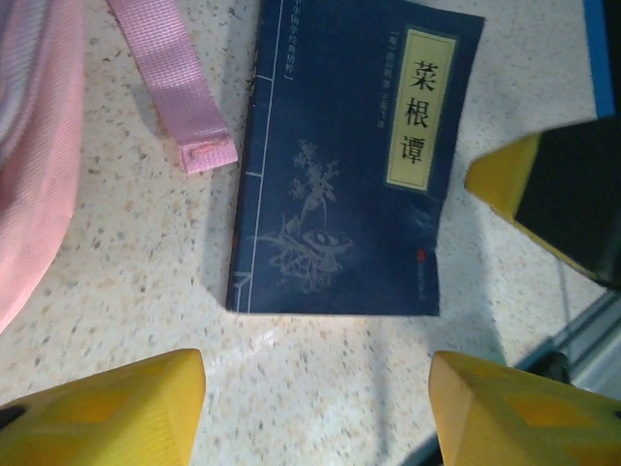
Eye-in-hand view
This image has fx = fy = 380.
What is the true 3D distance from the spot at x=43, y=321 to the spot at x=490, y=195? 190 millimeters
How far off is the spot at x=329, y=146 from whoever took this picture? 206 millimeters
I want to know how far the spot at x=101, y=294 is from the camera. 159 millimeters
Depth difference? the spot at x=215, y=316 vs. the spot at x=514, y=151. 34 millimeters
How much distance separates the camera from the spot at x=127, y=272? 164 millimeters
